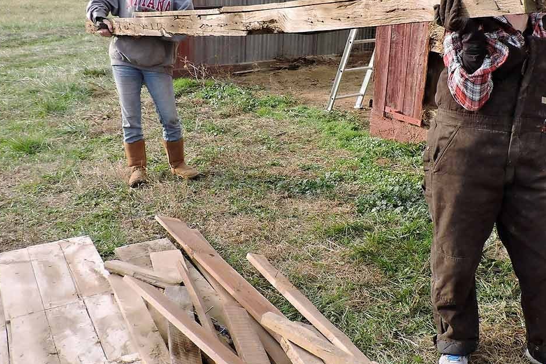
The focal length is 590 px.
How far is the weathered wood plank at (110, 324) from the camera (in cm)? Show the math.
Opposite edges: (99, 294), (127, 361)
Actual size ≈ 38.1 cm
Apparent size = sqrt((127 - 99)^2 + (361 - 294)^2) = 73 px
Depth = focal length * actual size / apparent size = 590 * 38.1 / 73 = 307.9 cm
